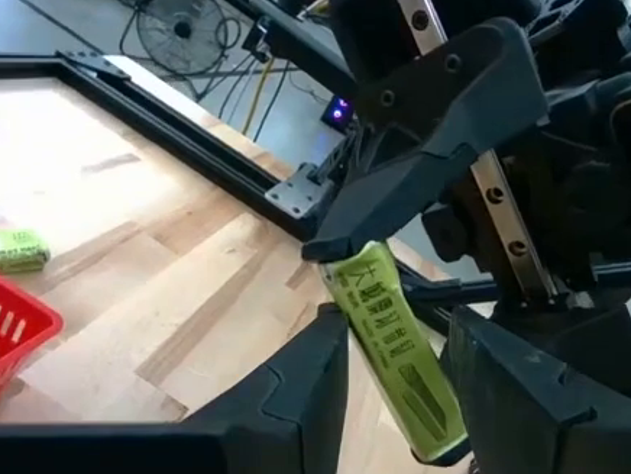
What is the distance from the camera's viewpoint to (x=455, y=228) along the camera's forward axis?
0.17 metres

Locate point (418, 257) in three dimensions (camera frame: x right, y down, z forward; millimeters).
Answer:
(150, 29, 668)

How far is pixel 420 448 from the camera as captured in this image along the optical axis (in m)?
0.10

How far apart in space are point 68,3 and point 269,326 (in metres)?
3.35

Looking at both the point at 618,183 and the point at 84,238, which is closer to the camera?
the point at 618,183

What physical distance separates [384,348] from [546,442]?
0.05 m

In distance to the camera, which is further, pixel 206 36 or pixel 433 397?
pixel 206 36

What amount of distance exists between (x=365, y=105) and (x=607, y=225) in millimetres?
88

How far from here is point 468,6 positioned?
0.468 ft

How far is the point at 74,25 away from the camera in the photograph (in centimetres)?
280.0

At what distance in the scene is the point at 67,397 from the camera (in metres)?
0.28

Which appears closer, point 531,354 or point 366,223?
point 531,354

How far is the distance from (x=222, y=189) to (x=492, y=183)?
0.45 metres

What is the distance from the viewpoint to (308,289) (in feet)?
1.59

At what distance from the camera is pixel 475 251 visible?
17.2 centimetres

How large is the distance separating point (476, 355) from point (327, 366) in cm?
2.9

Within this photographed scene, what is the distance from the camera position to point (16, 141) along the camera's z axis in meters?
0.44

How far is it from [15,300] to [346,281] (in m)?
0.22

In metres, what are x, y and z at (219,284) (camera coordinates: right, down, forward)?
(-0.084, 0.042, 0.422)

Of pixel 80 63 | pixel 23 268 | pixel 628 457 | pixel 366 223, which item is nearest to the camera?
pixel 628 457

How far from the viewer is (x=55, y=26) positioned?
8.901 feet

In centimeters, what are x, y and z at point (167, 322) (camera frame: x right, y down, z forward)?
(-10.9, 6.3, 35.6)

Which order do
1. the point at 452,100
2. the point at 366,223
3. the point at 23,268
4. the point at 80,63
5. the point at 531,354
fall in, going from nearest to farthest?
1. the point at 531,354
2. the point at 366,223
3. the point at 452,100
4. the point at 23,268
5. the point at 80,63
